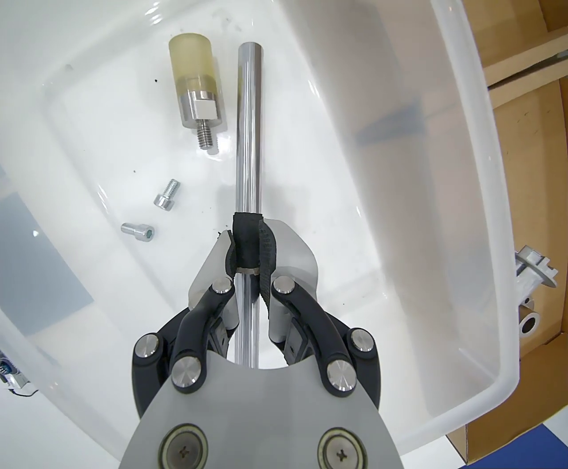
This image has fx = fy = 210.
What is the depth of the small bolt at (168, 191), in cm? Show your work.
Physical span ≈ 2.4 cm
Edges: (161, 208), (175, 179)
Span in pixels = sqrt((175 - 161)^2 + (208 - 179)^2) = 32 px
Depth = focal length * physical span / span in pixels = 210 * 2.4 / 32 = 15.8 cm
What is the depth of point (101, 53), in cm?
13.1
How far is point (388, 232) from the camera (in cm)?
15.9
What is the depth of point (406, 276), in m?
0.163
